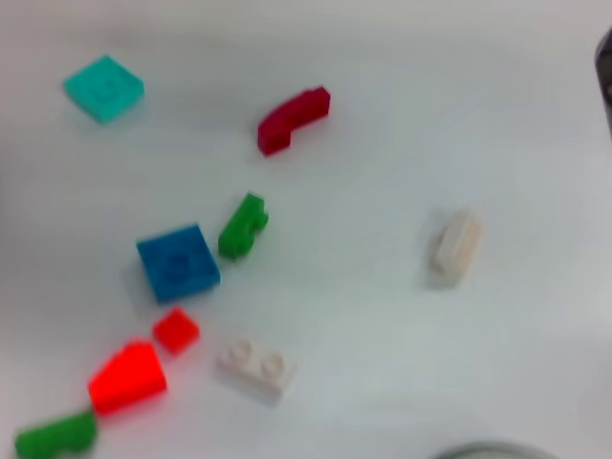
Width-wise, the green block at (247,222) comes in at 1.5 cm.
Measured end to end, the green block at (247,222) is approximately 3.4 cm.
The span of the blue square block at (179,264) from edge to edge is 3.1 cm.
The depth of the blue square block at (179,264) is 33.7 cm.
